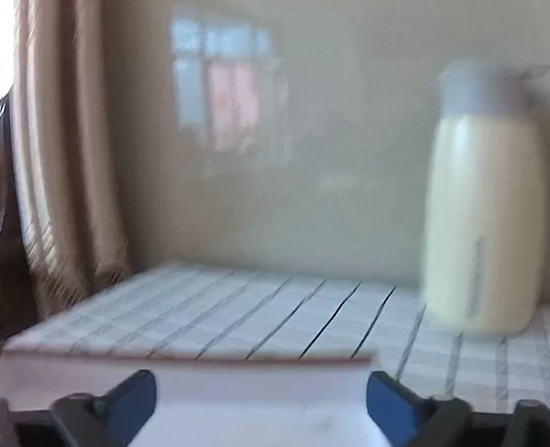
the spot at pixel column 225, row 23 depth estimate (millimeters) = 568
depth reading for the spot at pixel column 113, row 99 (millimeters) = 700
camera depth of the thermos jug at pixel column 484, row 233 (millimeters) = 346
